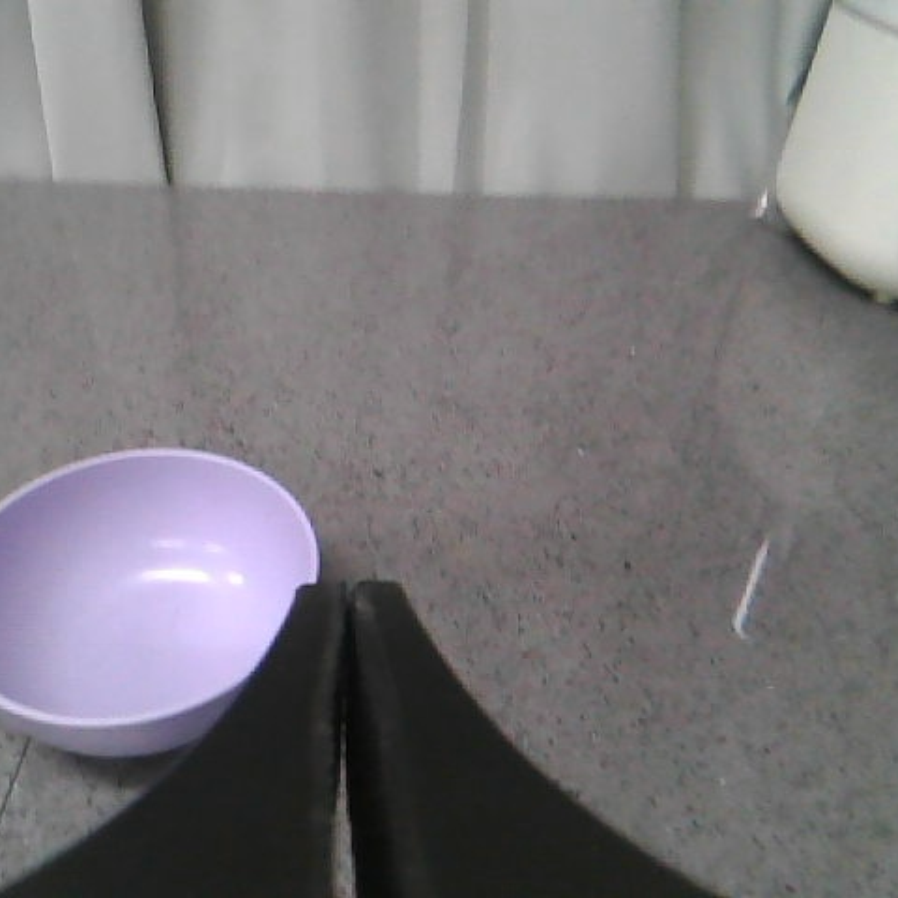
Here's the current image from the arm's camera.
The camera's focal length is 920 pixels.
(1) Distance between end-effector fingertips and the bowl seen at <116, 597>? (in m)
Solution: About 0.280 meters.
